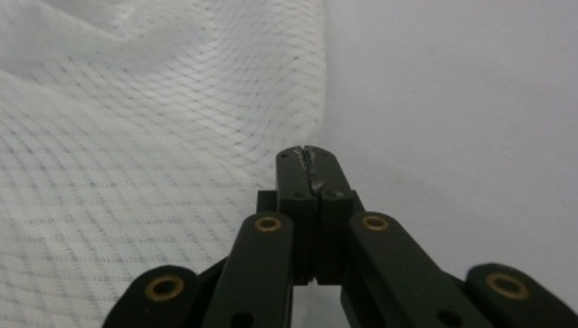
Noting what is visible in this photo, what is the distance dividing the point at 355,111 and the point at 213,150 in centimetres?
6.7

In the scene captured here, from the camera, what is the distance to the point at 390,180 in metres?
0.132

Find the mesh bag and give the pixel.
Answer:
[124, 136]

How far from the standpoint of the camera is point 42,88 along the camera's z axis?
0.559 feet

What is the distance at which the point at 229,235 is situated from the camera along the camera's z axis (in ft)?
0.353

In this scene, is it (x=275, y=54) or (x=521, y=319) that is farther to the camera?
(x=275, y=54)

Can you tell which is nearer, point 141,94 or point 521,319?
point 521,319

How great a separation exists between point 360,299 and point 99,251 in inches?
3.64

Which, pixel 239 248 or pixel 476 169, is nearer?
pixel 239 248

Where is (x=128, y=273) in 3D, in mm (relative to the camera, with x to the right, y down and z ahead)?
(-54, 37, 105)

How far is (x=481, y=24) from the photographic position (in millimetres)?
163

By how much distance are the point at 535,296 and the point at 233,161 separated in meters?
0.103

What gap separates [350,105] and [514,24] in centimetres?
9.7

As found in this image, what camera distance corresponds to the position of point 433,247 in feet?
0.394

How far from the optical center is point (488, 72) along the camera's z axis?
0.150m

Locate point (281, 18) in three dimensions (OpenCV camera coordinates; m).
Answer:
(-0.004, -0.074, 0.160)

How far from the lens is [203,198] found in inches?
4.68

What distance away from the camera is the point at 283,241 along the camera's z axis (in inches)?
2.63
